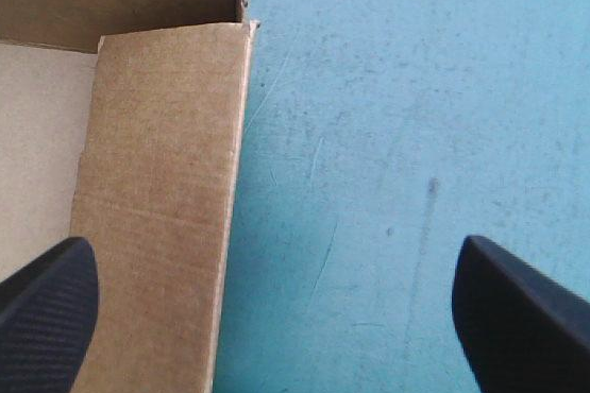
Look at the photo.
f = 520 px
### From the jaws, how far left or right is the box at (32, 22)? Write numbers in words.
Left: five inches

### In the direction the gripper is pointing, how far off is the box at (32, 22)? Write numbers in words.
Seven inches

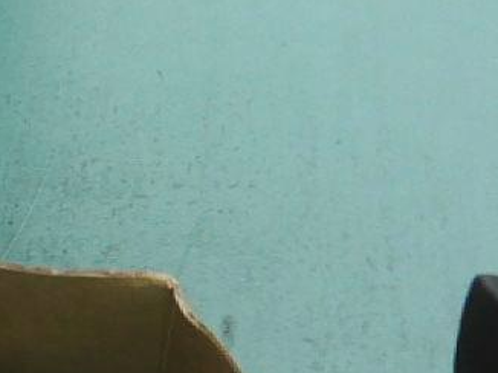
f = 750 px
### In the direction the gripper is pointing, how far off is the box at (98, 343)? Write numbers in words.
Five inches

